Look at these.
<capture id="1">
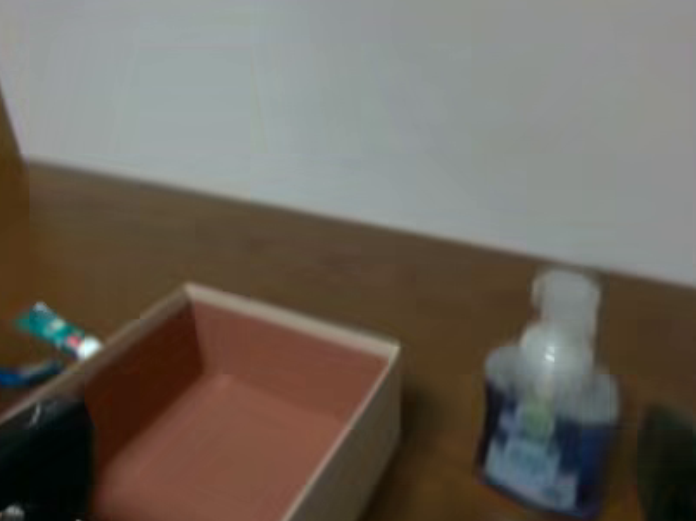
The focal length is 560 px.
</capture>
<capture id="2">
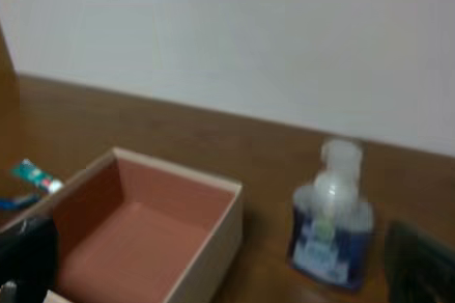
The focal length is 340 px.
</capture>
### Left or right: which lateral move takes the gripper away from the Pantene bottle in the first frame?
left

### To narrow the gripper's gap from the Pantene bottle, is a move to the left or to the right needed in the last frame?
right

